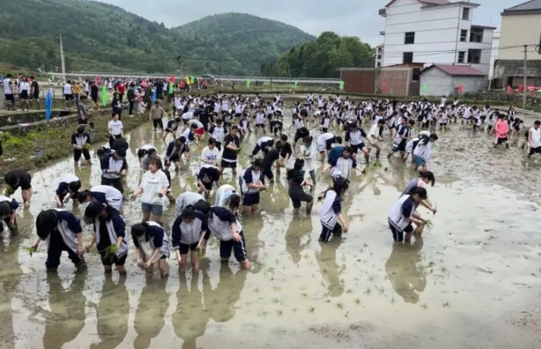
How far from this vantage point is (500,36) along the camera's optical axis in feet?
144

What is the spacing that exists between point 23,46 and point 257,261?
7668 cm

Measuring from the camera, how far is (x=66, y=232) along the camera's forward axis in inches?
243

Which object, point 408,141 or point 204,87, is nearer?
point 408,141

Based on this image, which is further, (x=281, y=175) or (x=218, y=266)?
(x=281, y=175)

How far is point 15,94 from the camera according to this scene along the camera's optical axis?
21844 mm

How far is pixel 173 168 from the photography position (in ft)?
42.0

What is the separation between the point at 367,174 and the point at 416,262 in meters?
6.02

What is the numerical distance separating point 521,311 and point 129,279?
16.5 ft

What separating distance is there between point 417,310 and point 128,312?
11.4ft

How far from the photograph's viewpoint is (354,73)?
46.5m

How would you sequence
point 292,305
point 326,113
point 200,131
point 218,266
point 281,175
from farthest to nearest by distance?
point 326,113, point 200,131, point 281,175, point 218,266, point 292,305

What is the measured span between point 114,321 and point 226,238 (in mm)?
1929

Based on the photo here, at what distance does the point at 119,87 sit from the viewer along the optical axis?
85.5 ft

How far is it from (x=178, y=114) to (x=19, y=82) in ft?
23.8

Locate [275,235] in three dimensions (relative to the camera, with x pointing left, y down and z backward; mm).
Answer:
(-86, 1076, -8094)

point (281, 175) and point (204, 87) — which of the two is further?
point (204, 87)

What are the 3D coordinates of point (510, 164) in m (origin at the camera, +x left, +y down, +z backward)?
(-7.41, -0.30, -14.38)

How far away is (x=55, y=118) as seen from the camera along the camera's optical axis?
18.2 meters

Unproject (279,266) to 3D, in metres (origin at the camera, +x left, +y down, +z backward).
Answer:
(-0.13, 1.37, -6.85)

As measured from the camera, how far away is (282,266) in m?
6.85

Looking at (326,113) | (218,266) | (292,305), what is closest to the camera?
(292,305)

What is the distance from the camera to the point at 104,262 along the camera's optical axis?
247 inches
